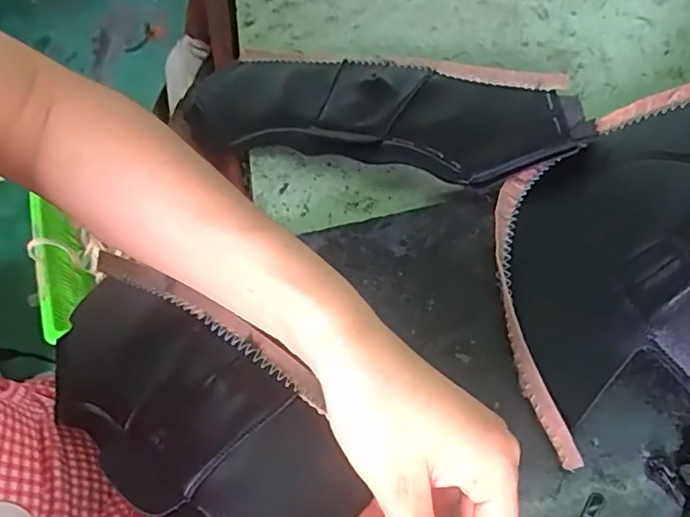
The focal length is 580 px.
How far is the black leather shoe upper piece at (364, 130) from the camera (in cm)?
44.8
